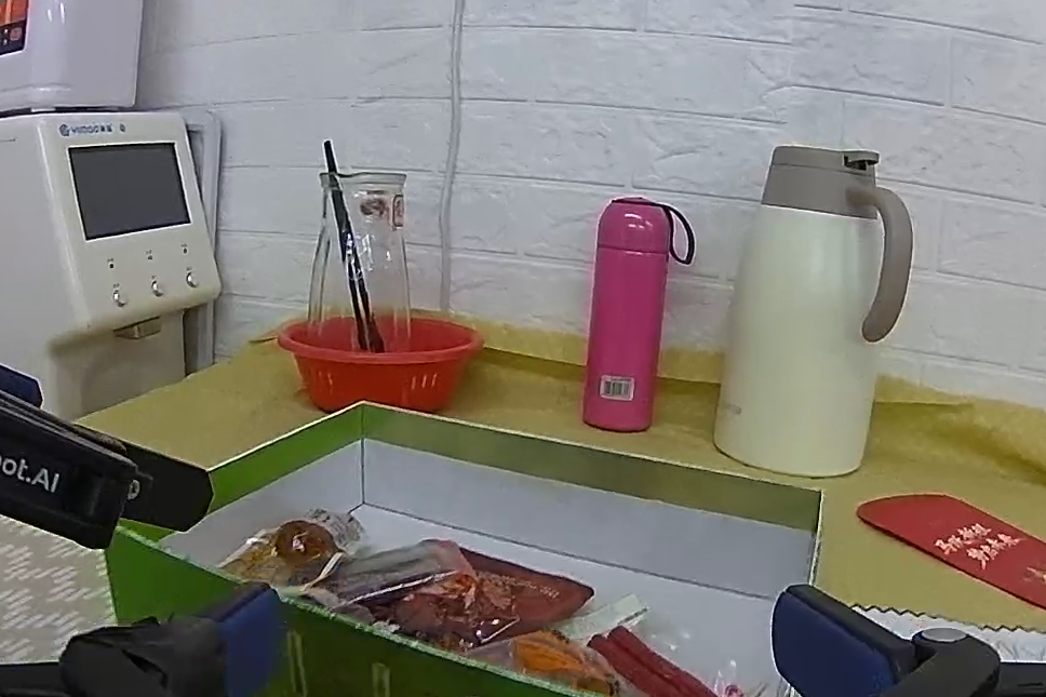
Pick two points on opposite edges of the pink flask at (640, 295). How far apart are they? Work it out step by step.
True size ≈ 20.0 cm
Endpoints: (629, 431), (649, 200)
Apparent size = √((649 − 629)² + (431 − 200)²) = 232 px
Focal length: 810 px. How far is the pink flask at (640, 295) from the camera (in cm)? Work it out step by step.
Depth = focal length × true size / apparent size = 810 × 20.0 / 232 = 69.8 cm
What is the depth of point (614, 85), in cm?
71.2
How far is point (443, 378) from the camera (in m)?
0.69
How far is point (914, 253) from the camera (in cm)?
66.4
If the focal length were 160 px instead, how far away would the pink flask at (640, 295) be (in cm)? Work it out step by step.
Depth = focal length × true size / apparent size = 160 × 20.0 / 232 = 13.8 cm
